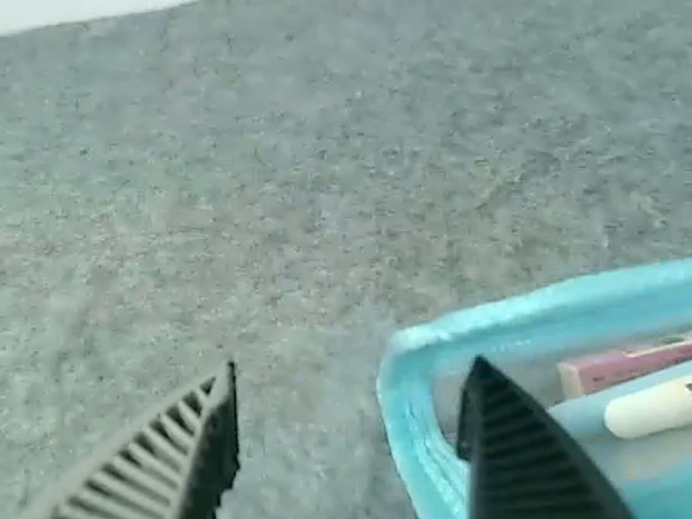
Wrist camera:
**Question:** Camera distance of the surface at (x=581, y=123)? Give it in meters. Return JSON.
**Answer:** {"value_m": 0.316}

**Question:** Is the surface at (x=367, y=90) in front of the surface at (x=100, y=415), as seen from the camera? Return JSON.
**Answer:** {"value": false}

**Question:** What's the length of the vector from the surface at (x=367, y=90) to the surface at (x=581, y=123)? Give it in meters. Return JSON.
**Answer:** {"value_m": 0.104}

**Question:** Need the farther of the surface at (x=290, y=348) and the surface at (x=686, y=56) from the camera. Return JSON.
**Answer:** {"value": "surface at (x=686, y=56)"}

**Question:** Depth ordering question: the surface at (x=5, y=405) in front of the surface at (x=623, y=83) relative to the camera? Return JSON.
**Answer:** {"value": true}

